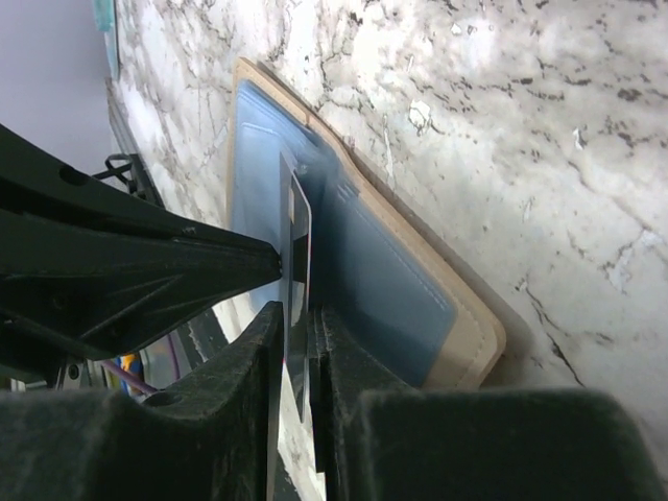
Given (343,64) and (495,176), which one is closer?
(495,176)

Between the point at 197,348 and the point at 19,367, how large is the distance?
23.4 centimetres

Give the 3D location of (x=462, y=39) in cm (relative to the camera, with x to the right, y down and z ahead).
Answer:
(2.8, -4.6, 9.9)

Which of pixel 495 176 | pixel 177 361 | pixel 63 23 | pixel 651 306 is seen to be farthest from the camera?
pixel 63 23

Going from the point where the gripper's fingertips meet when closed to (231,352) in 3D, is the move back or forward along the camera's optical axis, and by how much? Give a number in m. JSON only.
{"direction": "back", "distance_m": 0.051}

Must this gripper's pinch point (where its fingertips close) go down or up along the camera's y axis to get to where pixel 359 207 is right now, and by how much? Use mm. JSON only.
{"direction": "up", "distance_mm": 32}

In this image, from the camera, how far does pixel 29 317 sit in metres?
0.148

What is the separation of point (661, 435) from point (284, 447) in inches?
8.07

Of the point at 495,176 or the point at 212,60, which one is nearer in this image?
the point at 495,176

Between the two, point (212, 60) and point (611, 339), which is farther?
point (212, 60)

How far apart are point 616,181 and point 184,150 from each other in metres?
0.299

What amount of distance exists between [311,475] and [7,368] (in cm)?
14.2

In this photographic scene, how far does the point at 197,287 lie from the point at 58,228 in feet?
0.178

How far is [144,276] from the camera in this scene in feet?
0.530

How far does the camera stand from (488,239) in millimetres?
103

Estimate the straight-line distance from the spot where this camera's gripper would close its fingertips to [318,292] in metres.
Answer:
0.016

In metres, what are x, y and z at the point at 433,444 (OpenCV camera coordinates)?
(0.007, 0.014, 0.032)

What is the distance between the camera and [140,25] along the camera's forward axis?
1.248ft

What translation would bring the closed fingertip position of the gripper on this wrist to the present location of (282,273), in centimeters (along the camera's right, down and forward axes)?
(-0.8, -1.0, 2.9)

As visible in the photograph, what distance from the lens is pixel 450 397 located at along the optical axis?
0.111 feet

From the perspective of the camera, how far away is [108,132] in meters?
0.680

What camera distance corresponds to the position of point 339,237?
0.486 ft

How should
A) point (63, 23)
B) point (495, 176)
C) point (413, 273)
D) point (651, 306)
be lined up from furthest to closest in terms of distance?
point (63, 23)
point (413, 273)
point (495, 176)
point (651, 306)

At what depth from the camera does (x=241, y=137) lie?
0.640 feet

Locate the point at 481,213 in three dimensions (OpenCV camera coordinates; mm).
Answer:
(33, -8, 103)

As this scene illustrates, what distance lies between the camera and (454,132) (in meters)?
0.106

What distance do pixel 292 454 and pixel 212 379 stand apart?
180 mm
